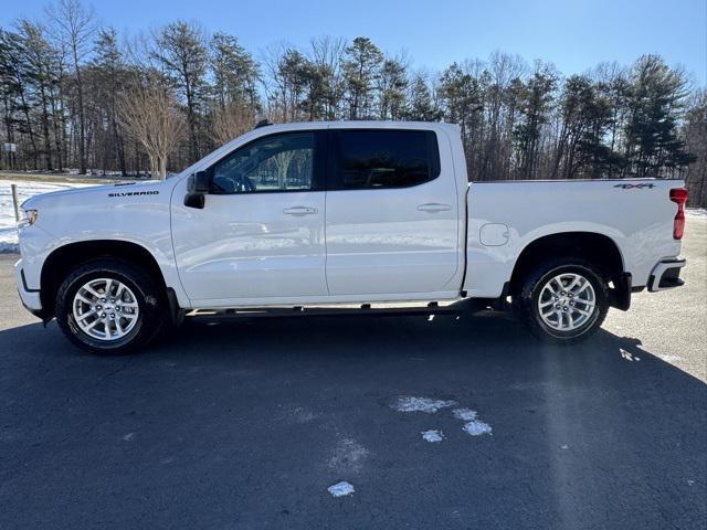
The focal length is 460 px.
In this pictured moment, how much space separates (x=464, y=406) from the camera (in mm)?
3359

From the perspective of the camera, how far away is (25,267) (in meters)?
4.19

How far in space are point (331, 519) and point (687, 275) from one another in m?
8.71

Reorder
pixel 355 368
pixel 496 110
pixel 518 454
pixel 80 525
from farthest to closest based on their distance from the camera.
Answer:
pixel 496 110
pixel 355 368
pixel 518 454
pixel 80 525

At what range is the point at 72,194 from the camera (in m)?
4.15

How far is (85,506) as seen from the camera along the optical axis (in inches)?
91.1

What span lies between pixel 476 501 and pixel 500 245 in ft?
8.40

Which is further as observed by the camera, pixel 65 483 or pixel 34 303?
pixel 34 303

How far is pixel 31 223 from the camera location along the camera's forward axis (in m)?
4.13

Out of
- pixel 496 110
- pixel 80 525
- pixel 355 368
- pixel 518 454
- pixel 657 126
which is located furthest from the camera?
pixel 496 110

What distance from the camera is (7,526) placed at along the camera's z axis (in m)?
2.18

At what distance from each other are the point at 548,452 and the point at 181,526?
82.5 inches

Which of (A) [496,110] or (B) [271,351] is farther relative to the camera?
(A) [496,110]

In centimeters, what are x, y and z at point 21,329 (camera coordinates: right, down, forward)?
(-370, 72, 511)

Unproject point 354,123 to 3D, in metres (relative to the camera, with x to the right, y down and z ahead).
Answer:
(0.01, -1.36, 4.39)

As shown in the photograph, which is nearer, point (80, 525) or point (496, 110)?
point (80, 525)

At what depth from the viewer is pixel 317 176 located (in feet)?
13.8

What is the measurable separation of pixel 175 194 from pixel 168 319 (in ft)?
4.05

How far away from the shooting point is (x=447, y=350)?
177 inches

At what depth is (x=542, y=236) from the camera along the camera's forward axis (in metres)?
4.40

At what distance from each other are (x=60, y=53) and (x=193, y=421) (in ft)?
210

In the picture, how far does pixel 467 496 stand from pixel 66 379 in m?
3.34

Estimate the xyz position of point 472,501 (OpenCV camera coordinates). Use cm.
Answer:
(61, 121, 235)
